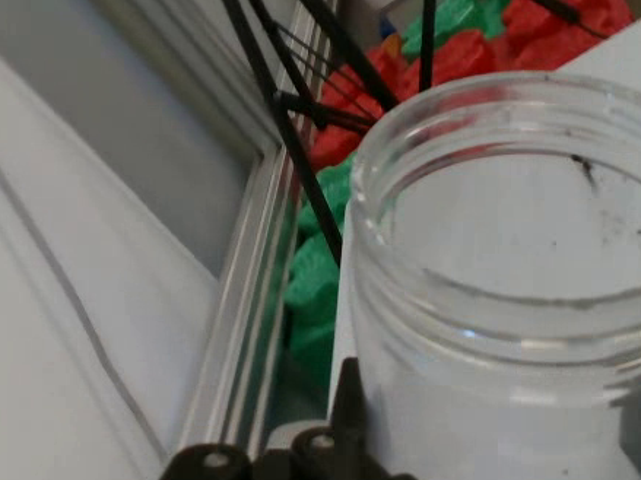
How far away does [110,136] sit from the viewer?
0.955 metres

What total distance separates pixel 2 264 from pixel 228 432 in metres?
0.236

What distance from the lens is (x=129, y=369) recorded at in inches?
32.02

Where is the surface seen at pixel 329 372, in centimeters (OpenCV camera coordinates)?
(0.9, 14.2, 93.8)

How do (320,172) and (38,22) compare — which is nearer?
(38,22)

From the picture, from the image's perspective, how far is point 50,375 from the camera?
0.732 meters

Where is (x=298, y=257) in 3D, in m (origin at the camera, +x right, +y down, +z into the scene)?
(-0.024, 0.020, 0.977)

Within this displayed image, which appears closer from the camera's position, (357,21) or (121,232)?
(121,232)

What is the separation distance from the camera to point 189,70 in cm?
111.8

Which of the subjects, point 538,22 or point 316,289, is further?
point 538,22

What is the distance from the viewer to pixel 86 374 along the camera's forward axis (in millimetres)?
768

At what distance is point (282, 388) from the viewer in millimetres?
1014

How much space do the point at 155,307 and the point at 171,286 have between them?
4.2 centimetres

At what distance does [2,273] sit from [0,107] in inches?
6.98

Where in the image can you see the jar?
(532, 331)

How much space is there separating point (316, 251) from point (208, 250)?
137 millimetres

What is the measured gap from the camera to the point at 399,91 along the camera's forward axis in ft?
3.823

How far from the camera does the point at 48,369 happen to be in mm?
734
